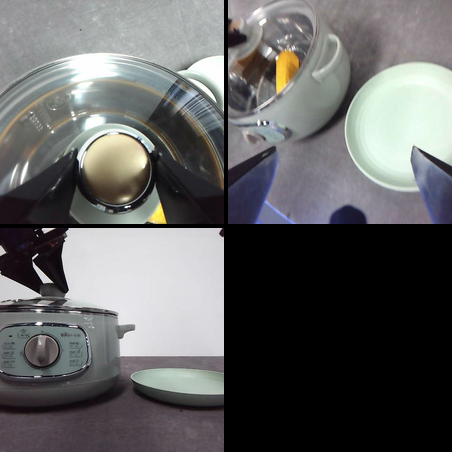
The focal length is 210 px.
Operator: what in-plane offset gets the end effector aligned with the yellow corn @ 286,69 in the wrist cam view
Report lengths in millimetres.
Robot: left 111; up 1
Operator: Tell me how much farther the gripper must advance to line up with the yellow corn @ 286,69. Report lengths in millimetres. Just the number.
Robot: 287
